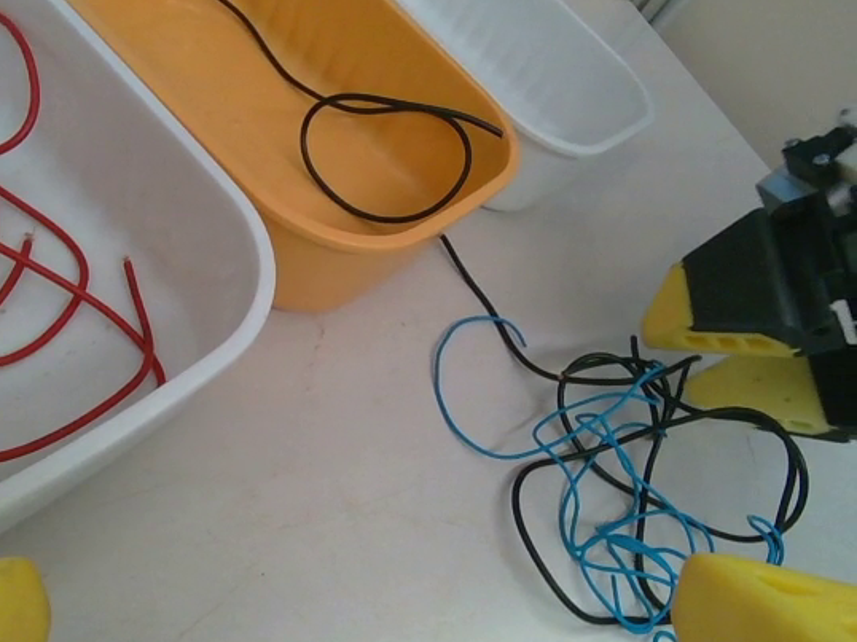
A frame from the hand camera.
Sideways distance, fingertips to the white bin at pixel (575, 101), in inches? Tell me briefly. 6.0 in to the right or so.
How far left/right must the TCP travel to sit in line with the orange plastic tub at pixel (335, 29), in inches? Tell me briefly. 0.4 in to the left, more or less.
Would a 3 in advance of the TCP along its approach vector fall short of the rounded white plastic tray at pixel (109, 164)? Yes.
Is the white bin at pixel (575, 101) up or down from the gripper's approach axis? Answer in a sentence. In the gripper frame, the vertical direction toward the white bin at pixel (575, 101) is up.
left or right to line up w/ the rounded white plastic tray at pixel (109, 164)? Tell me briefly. Left, that's it.
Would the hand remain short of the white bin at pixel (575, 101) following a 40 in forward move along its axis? No.
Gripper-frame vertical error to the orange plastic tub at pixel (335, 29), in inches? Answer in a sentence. The gripper's vertical error to the orange plastic tub at pixel (335, 29), expressed in its own frame, is 3.4 in up.
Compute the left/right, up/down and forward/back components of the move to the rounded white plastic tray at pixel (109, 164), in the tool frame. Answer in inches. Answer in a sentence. Move the gripper 3.7 in to the left, 1.4 in up and 6.9 in forward.
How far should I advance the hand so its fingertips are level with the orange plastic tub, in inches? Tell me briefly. Around 12.4 in to go.
